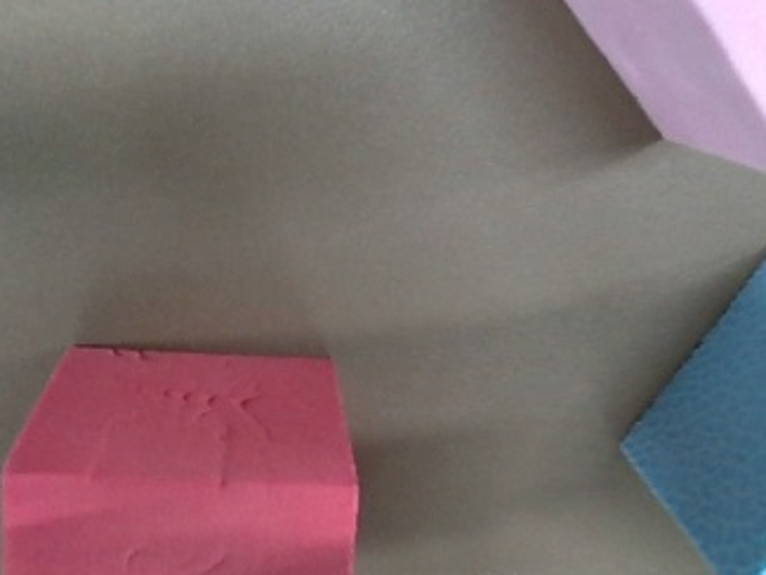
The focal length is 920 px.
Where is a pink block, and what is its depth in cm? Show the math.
Location: (175, 486)
Edges: (3, 548), (351, 565)
Size in the image = √((351 − 3)² + (565 − 548)²) = 348 px
Real size ≈ 6.1 cm
Depth = focal length × real size ÷ size in the image = 920 × 6.1 ÷ 348 = 16.1 cm
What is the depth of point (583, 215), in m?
0.196
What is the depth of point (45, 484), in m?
0.157
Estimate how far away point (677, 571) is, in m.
0.220
